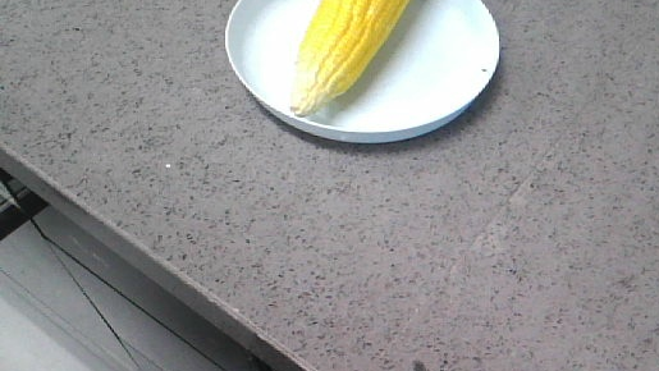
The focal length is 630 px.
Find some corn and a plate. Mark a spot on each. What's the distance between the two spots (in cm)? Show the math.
Corn: pixel (362, 7), depth ≈ 39.6 cm
Plate: pixel (436, 62), depth ≈ 44.4 cm
Gap across the image ≈ 5.2 cm
Depth gap = 44.4 - 39.6 = 4.8 cm
Straight-line distance = sqrt(gap across the image^2 + depth gap^2) = sqrt(5.2^2 + 4.8^2) = 7.1 cm
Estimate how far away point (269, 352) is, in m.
0.333
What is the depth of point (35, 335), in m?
1.223
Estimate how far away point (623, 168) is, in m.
0.406
